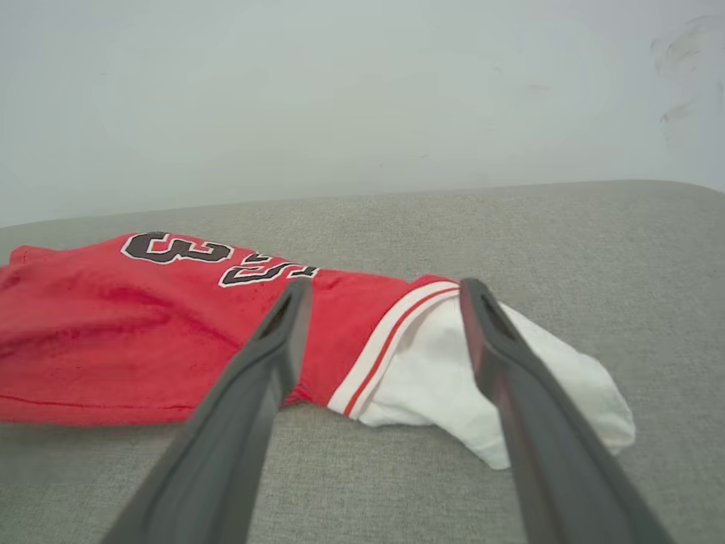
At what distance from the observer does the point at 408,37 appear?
48.6cm

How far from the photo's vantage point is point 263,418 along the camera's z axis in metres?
0.073

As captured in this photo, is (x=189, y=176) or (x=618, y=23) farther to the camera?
(x=189, y=176)

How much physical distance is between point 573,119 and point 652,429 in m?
0.480

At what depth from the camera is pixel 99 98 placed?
0.594 metres

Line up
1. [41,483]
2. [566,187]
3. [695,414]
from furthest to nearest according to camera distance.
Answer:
[566,187], [41,483], [695,414]

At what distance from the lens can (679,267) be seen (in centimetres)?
27.3

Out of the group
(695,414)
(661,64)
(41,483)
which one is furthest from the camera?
(661,64)

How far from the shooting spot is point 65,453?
0.224 meters

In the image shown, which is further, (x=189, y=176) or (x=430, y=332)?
(x=189, y=176)

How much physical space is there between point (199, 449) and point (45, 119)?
819 millimetres

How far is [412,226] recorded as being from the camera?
0.367 meters

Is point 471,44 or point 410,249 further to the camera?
point 471,44

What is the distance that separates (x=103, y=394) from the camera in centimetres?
22.7

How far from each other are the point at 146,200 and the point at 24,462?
1.875 feet

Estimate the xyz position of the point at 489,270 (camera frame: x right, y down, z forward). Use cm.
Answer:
(10.3, -0.2, 29.4)

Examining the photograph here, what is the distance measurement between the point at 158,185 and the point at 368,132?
0.397 m

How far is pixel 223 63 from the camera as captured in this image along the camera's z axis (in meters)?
0.536

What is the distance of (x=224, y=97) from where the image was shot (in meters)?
0.566

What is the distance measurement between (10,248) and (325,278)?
0.478 metres

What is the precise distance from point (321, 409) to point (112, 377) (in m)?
0.136

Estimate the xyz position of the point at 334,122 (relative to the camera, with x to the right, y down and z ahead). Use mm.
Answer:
(-42, -232, 567)

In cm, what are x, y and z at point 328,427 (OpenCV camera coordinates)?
(-1.9, 8.8, 21.1)
